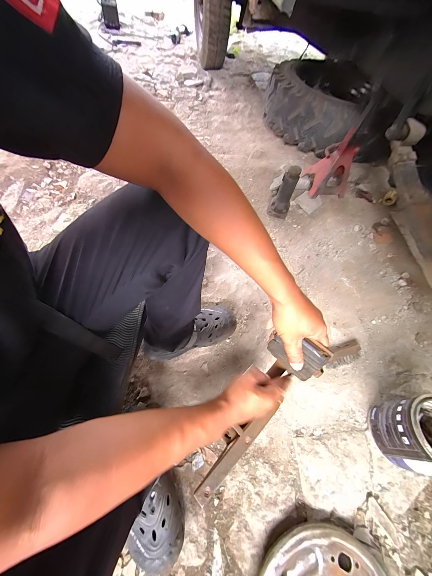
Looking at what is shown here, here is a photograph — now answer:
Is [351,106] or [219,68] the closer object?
[351,106]

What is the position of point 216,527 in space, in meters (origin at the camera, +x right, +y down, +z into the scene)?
(0.002, 0.535, 0.457)

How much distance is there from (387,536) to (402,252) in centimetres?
87.5

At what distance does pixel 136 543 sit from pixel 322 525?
0.385 meters

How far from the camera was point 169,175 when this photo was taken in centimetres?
20.3

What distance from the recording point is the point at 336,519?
46.4cm

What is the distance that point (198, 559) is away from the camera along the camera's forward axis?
42.8 centimetres

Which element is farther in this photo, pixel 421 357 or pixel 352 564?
pixel 421 357

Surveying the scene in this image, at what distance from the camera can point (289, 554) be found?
1.368 feet

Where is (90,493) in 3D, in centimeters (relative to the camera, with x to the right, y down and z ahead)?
(-11.8, 19.3, 19.2)

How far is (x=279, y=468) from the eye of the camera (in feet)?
1.662

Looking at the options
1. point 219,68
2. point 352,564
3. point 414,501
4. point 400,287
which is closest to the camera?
point 352,564

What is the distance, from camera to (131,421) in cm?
25.9

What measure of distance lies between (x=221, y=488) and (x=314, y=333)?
18.39 inches

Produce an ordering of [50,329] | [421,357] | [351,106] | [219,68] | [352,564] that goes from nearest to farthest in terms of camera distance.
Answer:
[50,329] < [352,564] < [421,357] < [351,106] < [219,68]

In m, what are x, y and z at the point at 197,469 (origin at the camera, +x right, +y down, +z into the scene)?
(-0.046, 0.439, 0.495)

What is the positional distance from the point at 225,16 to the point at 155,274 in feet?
5.538

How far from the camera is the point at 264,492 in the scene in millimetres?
482

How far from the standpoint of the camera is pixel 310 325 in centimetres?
29.6

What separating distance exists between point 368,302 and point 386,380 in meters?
0.250

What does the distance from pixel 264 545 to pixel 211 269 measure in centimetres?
71.1

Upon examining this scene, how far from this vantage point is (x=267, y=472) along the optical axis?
1.644 ft

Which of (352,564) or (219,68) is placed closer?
(352,564)
